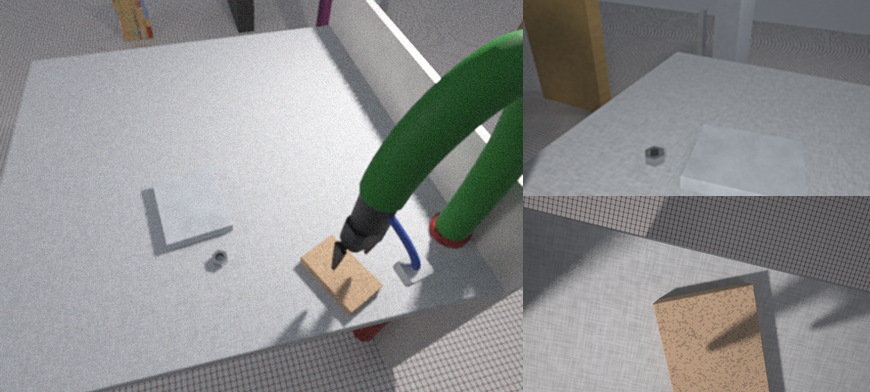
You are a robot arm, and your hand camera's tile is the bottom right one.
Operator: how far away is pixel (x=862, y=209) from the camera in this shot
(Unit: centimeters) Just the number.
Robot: 98.6
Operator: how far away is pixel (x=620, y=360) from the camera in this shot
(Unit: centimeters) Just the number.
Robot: 20.6
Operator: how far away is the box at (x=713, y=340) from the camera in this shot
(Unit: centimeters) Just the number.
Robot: 17.9
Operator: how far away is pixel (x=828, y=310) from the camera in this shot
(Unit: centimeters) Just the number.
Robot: 20.1
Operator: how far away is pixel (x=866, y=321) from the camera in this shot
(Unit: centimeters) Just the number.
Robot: 20.4
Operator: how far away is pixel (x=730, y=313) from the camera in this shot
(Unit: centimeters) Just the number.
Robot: 17.6
